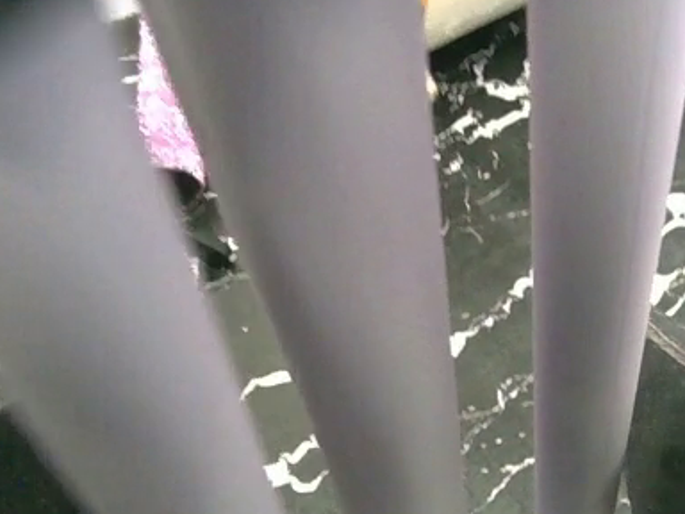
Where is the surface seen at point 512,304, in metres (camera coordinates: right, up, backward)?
(0.085, -0.023, -0.378)

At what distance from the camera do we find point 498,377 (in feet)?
1.159

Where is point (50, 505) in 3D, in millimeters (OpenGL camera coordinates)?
(-34, -29, -98)

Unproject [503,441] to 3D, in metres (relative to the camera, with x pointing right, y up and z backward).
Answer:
(0.071, -0.080, -0.334)

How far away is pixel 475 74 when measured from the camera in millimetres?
496

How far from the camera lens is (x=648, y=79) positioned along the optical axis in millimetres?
61

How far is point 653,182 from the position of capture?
0.068 meters

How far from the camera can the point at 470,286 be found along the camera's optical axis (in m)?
0.388

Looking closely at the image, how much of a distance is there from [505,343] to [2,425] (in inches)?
11.78

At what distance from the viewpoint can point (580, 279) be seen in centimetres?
7.5

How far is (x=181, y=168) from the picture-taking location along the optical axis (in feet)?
1.426

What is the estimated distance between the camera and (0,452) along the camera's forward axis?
0.288 feet

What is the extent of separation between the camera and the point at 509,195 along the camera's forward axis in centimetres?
42.5
